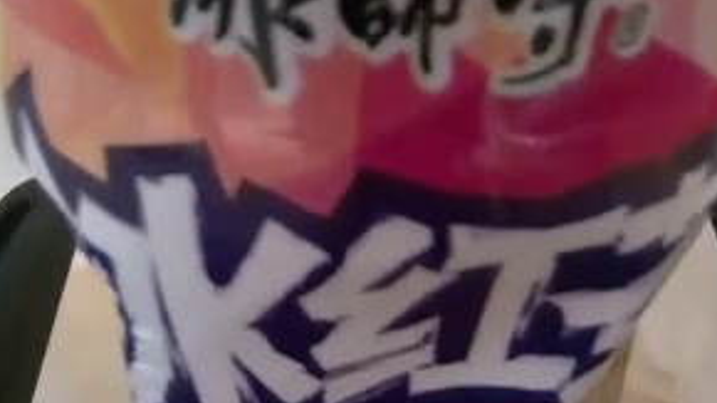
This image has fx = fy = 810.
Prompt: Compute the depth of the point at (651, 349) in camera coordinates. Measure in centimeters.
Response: Approx. 17.0 cm

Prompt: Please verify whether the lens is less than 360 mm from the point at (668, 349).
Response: Yes

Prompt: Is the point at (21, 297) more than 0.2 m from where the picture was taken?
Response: No

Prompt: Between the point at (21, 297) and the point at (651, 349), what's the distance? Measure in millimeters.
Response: Approx. 128 mm

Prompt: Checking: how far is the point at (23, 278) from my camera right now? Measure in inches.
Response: Approx. 3.8 in

